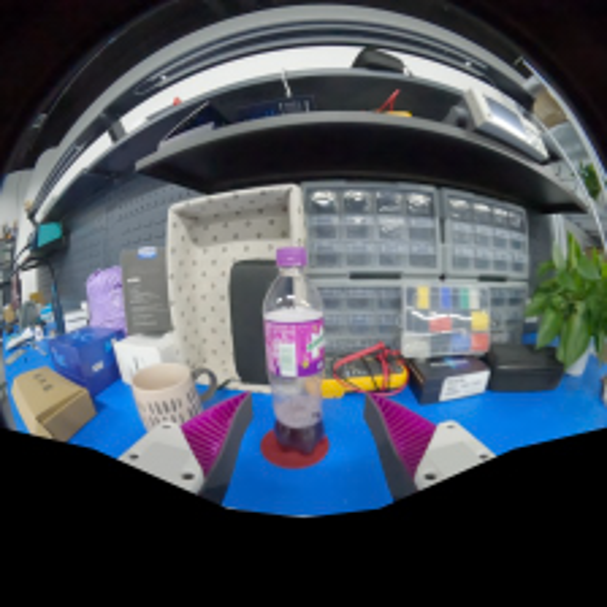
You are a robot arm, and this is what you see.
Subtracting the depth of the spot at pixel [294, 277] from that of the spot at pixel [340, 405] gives 13.9 cm.
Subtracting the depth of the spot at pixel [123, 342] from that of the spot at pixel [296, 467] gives -15.5 cm.
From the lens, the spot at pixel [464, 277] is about 40.2 cm away.
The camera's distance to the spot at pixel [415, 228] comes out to 40.0 cm.
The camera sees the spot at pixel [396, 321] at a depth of 43.9 cm.
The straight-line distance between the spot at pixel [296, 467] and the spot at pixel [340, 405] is 14.7 cm.
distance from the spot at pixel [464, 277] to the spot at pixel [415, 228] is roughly 14.6 cm
